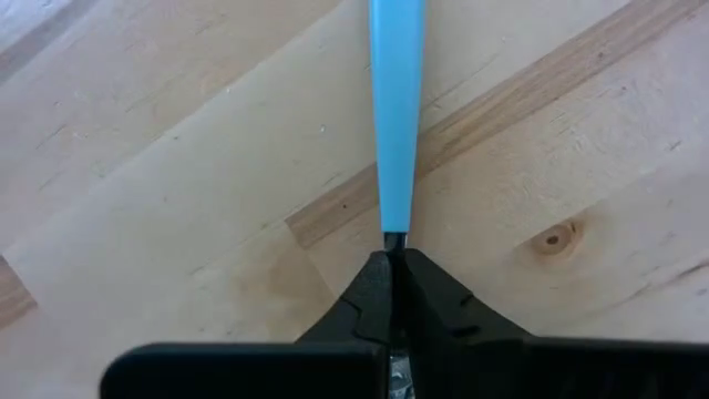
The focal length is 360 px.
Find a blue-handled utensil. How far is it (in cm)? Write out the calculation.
Position in the image: (396, 111)
Edges: (373, 116), (418, 116)
Size in pixels = 418 - 373 = 45 px
True size ≈ 1.2 cm
Distance = focal length · true size / size in pixels = 360 · 1.2 / 45 = 9.6 cm
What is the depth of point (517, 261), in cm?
10.7
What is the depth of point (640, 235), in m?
0.10
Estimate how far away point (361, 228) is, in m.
0.11
